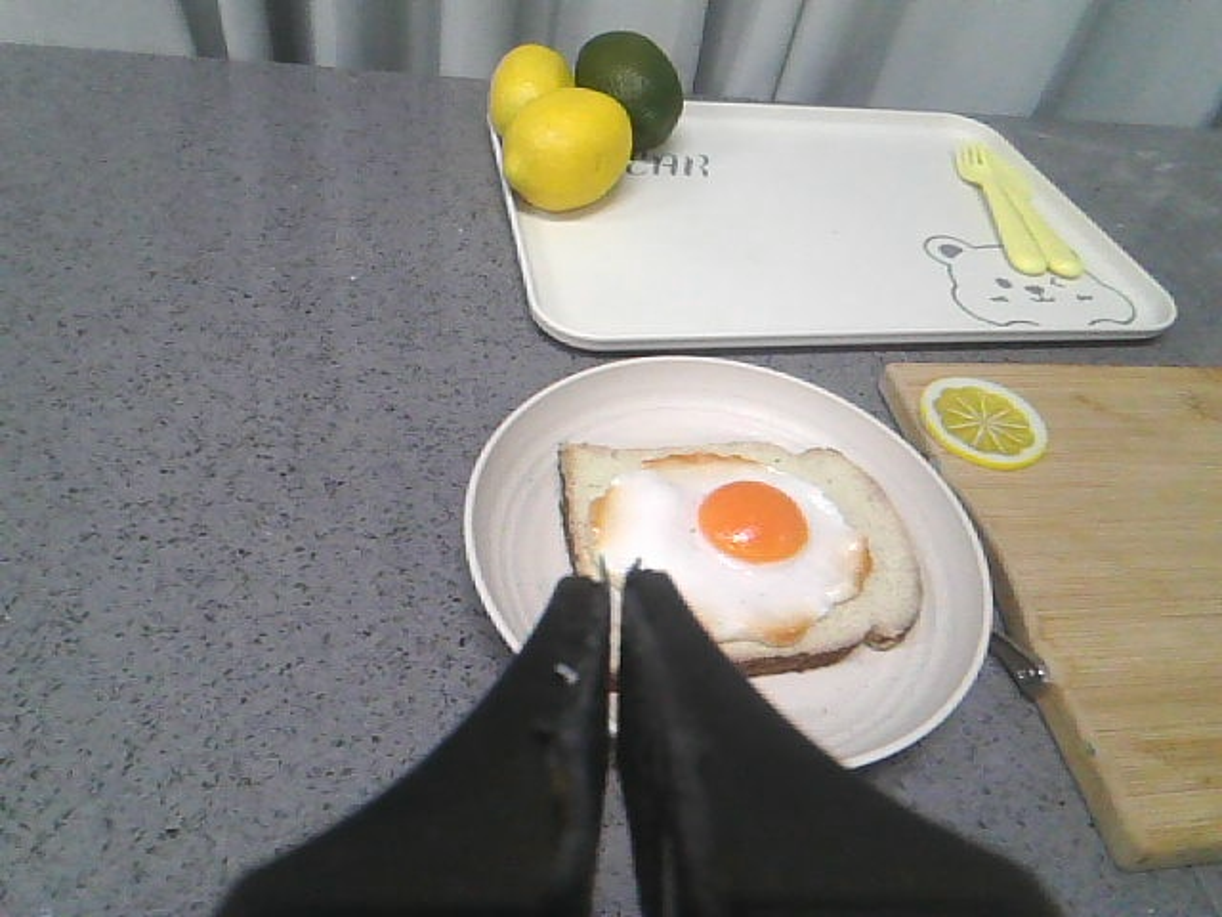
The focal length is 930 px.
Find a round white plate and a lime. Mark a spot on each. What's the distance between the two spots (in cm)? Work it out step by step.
Round white plate: at (867, 705), depth ≈ 32.1 cm
Lime: at (621, 65), depth ≈ 57.6 cm
Gap in the image plane ≈ 32.4 cm
Depth gap = 57.6 - 32.1 = 25.5 cm
Straight-line distance = √(gap in the image plane² + depth gap²) = √(32.4² + 25.5²) = 41.2 cm
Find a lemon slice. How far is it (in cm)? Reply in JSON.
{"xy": [978, 419], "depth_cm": 43.4}
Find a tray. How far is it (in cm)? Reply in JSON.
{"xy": [783, 224], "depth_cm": 57.7}
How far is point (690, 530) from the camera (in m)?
0.34
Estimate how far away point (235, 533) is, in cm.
34.5
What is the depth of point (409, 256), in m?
0.49
